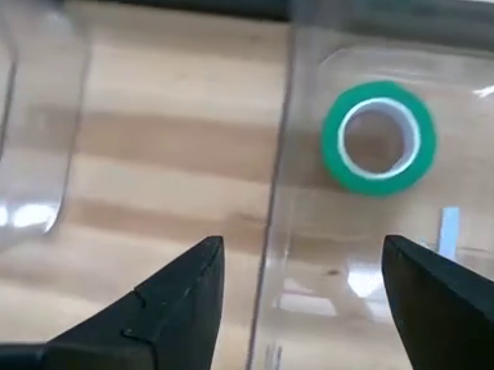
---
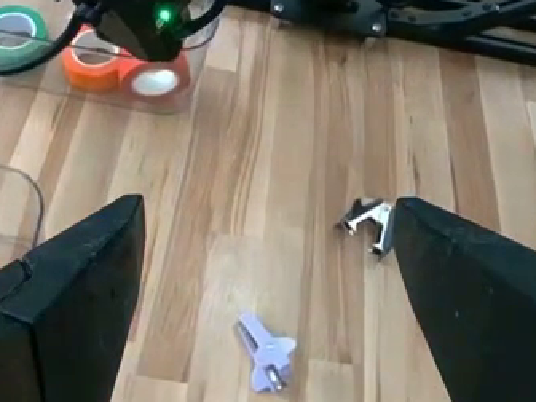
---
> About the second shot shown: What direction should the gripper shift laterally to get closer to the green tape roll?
left
